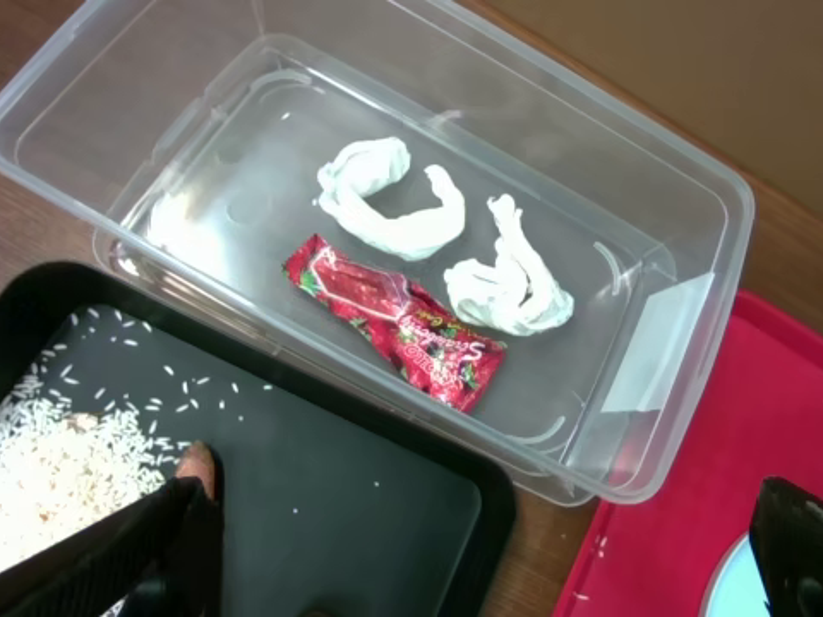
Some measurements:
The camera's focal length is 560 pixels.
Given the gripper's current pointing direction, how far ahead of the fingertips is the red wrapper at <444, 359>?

Close to 20.6 cm.

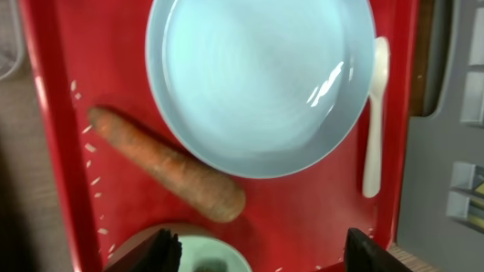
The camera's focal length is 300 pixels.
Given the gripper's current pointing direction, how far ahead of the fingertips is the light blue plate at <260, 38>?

Close to 17.0 cm.

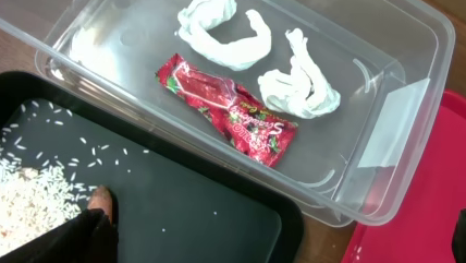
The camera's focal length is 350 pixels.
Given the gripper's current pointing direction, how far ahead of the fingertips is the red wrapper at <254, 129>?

Close to 20.8 cm.

